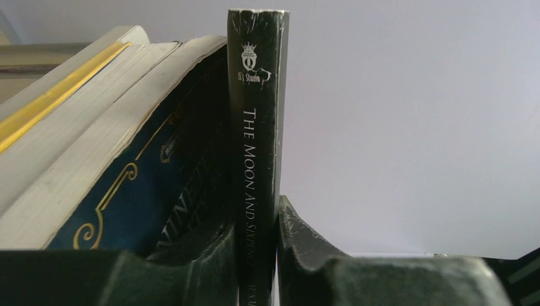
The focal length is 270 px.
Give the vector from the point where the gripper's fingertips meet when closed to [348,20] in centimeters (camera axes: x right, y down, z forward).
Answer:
(12.1, -23.3, 26.9)

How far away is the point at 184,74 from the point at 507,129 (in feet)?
2.167

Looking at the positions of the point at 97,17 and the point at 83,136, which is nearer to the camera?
the point at 83,136

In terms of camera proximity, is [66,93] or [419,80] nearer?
[66,93]

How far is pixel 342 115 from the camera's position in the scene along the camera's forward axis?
0.536 m

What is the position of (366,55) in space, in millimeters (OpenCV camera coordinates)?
(154, -166, 453)

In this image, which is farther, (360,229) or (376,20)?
(360,229)

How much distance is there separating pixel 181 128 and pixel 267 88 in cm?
5.7

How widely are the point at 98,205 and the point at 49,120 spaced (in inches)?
2.16

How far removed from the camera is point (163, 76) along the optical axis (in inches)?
4.72

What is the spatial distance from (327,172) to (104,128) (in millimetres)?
591

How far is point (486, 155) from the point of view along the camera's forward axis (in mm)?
592

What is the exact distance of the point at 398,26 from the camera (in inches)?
16.56

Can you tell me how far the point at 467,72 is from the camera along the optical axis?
467 mm

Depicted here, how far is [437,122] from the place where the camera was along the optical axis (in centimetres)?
53.7

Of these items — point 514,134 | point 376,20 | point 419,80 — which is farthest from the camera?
point 514,134

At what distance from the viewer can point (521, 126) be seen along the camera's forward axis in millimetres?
539

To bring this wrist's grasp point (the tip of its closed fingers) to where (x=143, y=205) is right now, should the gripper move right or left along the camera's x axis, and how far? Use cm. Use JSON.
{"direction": "left", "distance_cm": 4.0}

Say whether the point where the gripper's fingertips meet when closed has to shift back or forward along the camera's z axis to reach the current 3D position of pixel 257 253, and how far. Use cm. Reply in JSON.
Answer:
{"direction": "back", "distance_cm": 3.9}

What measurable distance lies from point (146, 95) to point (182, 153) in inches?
1.14

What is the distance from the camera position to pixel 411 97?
0.504 m

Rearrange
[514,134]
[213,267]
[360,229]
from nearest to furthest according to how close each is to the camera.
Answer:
[213,267] < [514,134] < [360,229]

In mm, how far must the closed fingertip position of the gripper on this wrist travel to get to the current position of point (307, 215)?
658

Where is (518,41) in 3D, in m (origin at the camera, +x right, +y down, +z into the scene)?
(0.389, -0.182, 0.431)

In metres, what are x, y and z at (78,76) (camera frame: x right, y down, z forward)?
(-0.095, -0.038, 0.131)

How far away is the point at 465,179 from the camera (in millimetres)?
647

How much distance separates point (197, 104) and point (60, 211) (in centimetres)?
7.7
